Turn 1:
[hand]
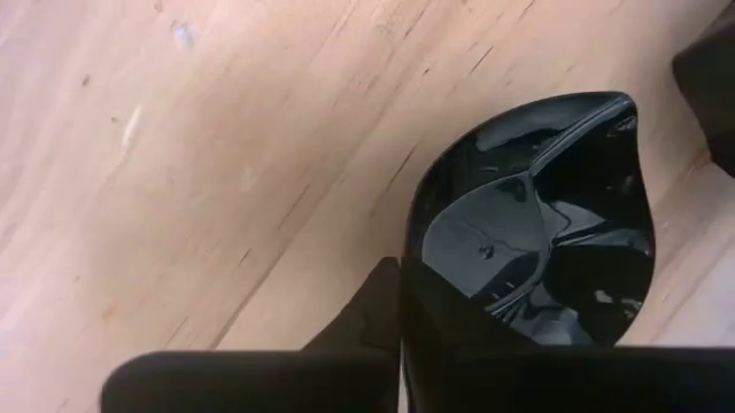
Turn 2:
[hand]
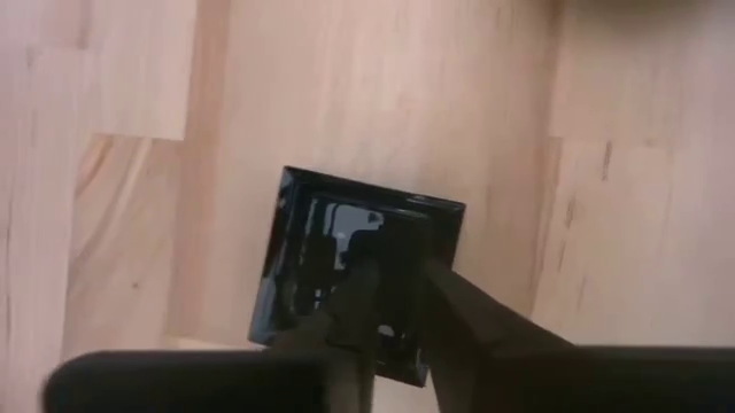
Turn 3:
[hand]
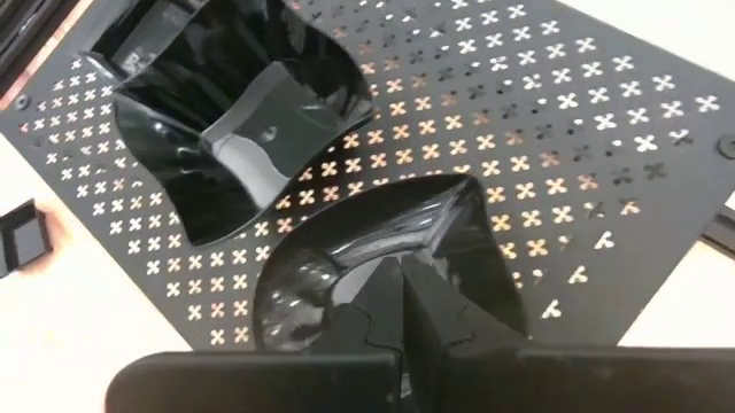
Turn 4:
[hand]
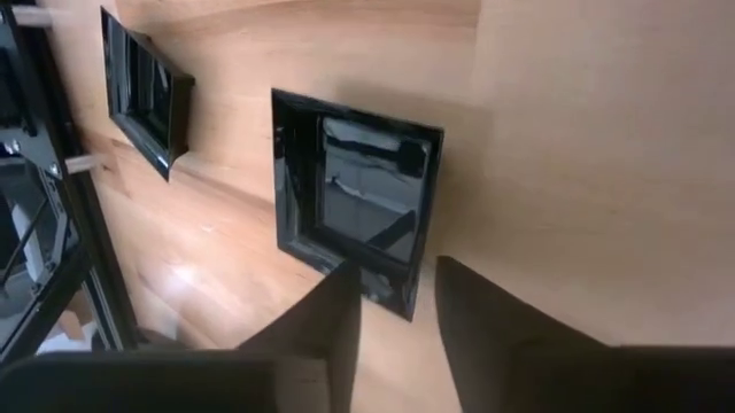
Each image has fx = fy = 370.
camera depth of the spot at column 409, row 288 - 11.1 centimeters.
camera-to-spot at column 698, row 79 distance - 7.0 centimeters.
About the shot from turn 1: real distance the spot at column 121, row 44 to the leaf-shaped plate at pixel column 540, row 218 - 11.3 centimeters.
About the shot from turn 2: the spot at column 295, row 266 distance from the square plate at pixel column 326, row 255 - 1.2 centimeters.
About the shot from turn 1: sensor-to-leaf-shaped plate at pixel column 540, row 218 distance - 9.8 centimeters.
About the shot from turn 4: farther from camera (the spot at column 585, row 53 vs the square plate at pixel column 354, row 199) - The square plate at pixel column 354, row 199.
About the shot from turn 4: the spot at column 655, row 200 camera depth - 8.0 centimeters.
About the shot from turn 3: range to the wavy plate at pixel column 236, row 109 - 17.8 centimeters.
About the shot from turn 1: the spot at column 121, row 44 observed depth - 8.8 centimeters.
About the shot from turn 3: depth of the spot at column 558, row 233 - 13.9 centimeters.
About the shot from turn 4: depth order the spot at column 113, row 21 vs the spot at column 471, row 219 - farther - The spot at column 113, row 21.
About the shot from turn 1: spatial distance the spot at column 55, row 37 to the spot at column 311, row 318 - 9.7 centimeters.
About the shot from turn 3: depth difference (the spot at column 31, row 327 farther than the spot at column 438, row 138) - 19.1 centimeters.
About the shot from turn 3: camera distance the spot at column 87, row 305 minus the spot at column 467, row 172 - 18.8 centimeters.
